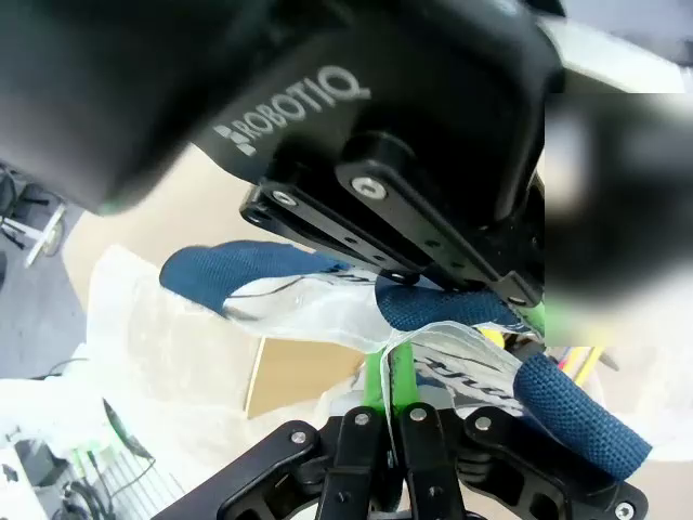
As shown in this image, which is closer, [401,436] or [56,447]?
[401,436]

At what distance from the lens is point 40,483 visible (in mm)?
628

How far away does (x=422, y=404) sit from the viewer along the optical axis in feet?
0.340

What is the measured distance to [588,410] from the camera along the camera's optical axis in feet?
0.272

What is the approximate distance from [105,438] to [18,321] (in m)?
2.265

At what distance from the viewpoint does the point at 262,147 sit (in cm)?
7.5

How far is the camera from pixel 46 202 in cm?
215.0

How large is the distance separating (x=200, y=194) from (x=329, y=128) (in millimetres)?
502

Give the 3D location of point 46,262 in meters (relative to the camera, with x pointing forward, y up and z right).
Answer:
(2.009, 0.034, -1.946)

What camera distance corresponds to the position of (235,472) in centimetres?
8.3

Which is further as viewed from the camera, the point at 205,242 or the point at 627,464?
the point at 205,242

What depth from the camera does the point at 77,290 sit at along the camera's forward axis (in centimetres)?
55.3

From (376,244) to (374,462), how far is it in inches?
2.05

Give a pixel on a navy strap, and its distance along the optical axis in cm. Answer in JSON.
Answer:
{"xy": [433, 310], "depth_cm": 12.8}

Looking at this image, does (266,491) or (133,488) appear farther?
(133,488)

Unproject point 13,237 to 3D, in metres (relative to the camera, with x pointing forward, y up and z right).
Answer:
(2.084, 0.217, -2.402)

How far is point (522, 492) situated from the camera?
0.081 meters

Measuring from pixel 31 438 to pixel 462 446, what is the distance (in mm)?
745
